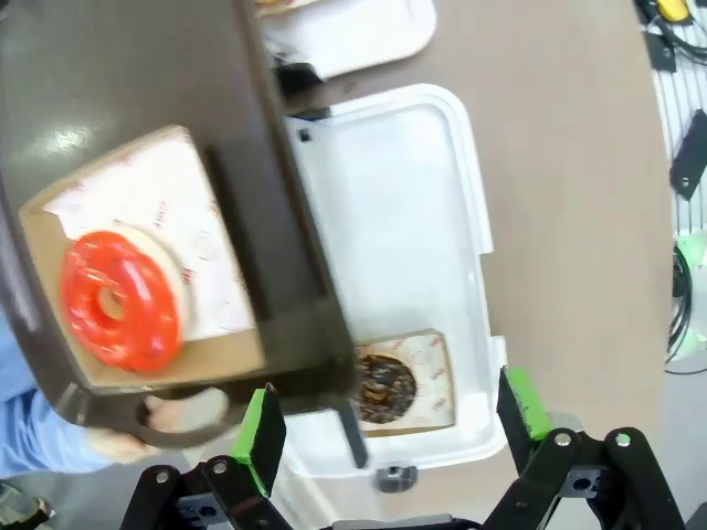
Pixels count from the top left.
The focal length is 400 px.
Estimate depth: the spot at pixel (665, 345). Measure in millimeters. approx. 423 mm
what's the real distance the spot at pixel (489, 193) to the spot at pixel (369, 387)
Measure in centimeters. approx. 25.4 cm
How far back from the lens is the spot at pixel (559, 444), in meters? approx. 0.089 m
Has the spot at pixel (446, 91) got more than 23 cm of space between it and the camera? yes
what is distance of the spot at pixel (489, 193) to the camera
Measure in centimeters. approx. 40.0 cm
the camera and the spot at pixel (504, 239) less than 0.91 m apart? yes
